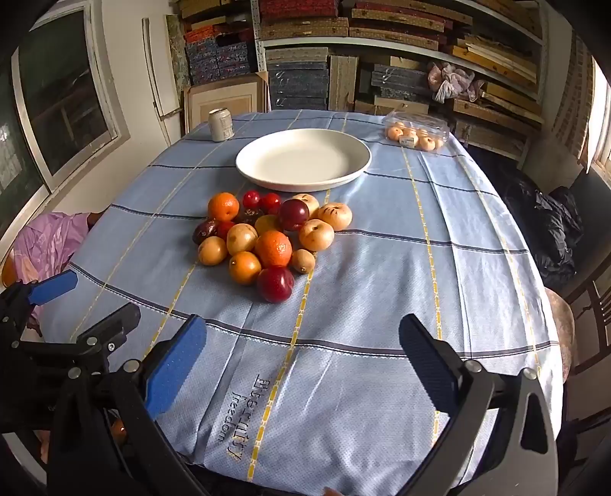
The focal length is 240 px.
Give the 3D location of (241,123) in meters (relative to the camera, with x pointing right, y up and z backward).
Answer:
(-0.199, 0.422, -0.676)

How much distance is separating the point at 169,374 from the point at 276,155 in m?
0.48

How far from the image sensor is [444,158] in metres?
0.48

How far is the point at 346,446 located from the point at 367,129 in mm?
689

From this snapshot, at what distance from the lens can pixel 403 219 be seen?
1.107ft

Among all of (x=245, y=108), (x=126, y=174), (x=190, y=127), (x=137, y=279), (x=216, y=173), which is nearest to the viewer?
(x=137, y=279)

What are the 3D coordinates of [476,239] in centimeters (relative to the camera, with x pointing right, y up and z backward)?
(27.7, 1.8, -29.9)

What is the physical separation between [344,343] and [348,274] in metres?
0.09

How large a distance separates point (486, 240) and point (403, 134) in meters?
0.37

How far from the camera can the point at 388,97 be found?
3.718 feet

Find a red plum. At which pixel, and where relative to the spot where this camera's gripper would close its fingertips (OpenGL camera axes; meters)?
(276,284), offset (-0.027, 0.002, -0.108)

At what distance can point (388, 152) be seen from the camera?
49.0 centimetres

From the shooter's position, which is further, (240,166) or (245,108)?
(245,108)

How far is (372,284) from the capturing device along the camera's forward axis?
26.5cm

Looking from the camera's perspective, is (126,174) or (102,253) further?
(126,174)

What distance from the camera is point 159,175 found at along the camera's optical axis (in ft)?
1.55

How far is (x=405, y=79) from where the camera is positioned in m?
1.03

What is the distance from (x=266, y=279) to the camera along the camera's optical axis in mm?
241
